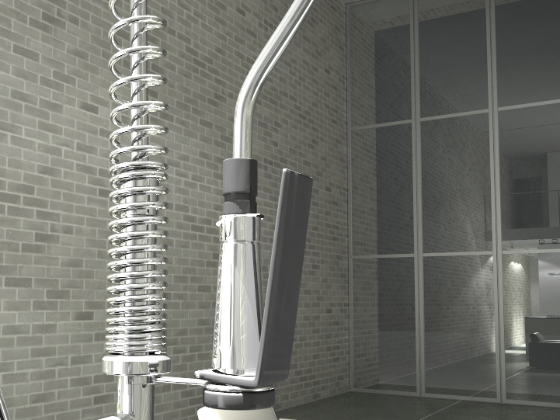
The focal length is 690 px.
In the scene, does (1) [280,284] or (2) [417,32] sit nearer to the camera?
(1) [280,284]

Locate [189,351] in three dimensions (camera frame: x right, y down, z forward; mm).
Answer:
(-901, 1414, 6800)

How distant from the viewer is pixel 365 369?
401 inches

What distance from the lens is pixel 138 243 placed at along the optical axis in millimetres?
364

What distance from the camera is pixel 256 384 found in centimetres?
31

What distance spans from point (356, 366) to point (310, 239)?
2.23m

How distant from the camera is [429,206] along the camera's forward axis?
10024 mm

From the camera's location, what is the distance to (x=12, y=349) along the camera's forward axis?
192 inches

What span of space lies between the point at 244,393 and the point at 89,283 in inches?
219

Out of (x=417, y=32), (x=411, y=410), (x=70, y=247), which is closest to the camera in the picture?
(x=70, y=247)

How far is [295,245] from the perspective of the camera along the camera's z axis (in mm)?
330

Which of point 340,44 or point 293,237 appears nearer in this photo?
point 293,237

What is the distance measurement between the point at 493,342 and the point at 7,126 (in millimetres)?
6989

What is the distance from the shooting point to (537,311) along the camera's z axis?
9.18 m

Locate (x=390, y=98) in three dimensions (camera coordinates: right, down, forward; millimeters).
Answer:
(1643, -1657, 10510)

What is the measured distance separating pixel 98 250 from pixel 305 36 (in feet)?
16.9

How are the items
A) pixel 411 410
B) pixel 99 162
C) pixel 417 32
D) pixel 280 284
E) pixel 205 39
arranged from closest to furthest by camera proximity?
pixel 280 284, pixel 99 162, pixel 205 39, pixel 411 410, pixel 417 32

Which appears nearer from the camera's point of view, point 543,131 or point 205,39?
point 205,39

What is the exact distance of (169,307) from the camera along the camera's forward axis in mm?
6559

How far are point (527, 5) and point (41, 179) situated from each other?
733 cm

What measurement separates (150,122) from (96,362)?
2.29 meters

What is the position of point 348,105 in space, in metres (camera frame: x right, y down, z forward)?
(1.05, -1.60, 10.81)

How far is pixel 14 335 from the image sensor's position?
490 centimetres
